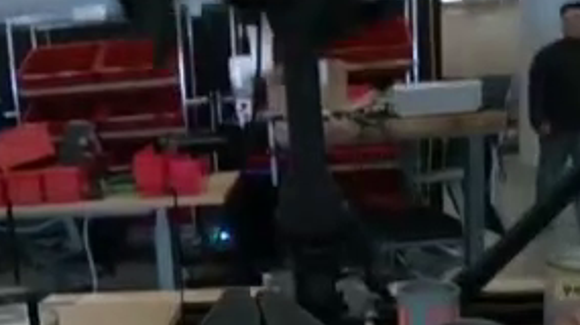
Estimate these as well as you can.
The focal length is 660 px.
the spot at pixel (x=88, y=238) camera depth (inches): 122
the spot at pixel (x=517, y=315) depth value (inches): 30
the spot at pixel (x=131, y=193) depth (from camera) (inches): 105
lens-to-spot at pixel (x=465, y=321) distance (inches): 25
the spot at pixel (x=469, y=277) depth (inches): 31
